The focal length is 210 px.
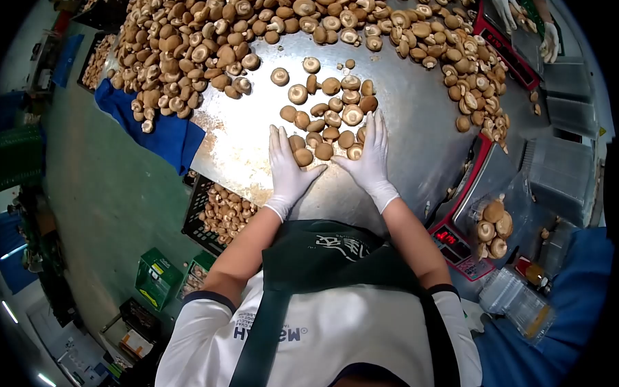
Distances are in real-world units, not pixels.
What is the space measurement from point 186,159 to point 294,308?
18.96 inches

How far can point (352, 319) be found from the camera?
0.196 m

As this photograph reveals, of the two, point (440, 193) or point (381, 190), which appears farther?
point (440, 193)

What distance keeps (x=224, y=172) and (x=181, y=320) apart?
37.1cm

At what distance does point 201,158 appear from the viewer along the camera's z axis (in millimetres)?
491

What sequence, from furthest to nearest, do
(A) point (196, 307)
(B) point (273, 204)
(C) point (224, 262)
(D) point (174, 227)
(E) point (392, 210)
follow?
(D) point (174, 227) > (B) point (273, 204) > (E) point (392, 210) > (C) point (224, 262) > (A) point (196, 307)

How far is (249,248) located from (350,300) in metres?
0.221

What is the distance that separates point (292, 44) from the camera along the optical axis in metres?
0.411

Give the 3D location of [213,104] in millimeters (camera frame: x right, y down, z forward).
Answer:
(-241, -224, 457)

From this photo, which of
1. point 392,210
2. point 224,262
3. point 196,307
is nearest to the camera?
point 196,307

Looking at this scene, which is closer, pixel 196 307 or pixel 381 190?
pixel 196 307

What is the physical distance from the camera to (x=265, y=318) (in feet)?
0.629

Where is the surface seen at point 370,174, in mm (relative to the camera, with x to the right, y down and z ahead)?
(124, -39, 410)

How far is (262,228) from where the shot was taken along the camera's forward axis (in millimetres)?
396

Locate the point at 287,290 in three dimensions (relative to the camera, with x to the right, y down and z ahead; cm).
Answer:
(-2.4, 11.1, 22.2)

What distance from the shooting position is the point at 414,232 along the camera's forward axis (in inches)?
14.18

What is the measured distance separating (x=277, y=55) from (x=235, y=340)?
21.37 inches

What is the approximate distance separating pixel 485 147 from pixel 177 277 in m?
2.128

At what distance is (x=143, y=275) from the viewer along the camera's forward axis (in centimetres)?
150.7

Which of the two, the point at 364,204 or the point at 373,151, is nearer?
the point at 373,151

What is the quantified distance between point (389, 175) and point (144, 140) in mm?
703

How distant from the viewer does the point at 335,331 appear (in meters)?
0.190

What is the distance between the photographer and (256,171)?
0.489m
